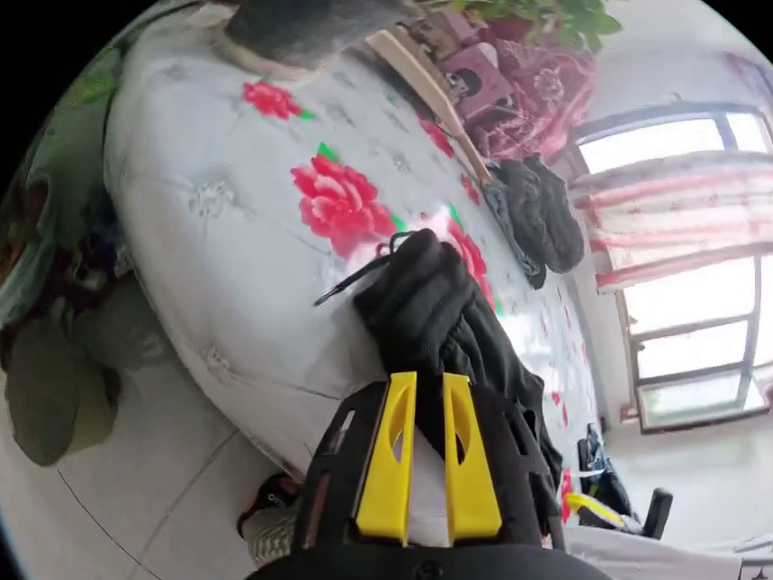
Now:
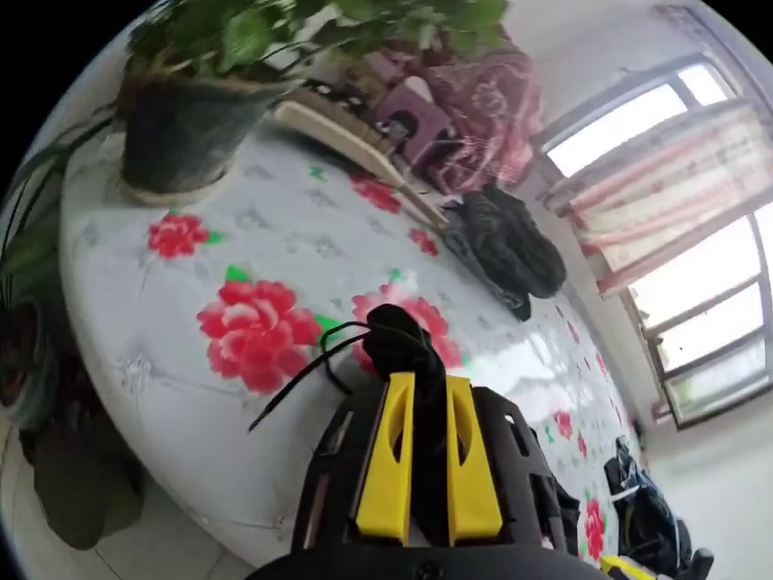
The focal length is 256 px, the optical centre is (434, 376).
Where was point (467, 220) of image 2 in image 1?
[508, 182]
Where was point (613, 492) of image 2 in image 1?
[582, 469]
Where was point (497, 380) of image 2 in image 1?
[515, 329]
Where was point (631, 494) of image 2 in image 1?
[597, 475]
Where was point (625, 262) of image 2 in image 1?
[627, 265]
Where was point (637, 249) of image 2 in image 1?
[641, 256]
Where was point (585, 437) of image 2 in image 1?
[568, 410]
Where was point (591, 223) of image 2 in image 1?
[604, 221]
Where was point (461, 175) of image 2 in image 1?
[503, 143]
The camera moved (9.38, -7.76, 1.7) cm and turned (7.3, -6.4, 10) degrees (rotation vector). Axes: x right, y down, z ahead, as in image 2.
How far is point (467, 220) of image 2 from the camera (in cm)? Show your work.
In image 1: (508, 182)
Lens distortion: too large to triangulate
Estimated depth ≈ 55.6 cm
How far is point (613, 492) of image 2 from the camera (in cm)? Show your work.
In image 1: (582, 469)
Lens distortion: too large to triangulate
Estimated depth ≈ 85.1 cm
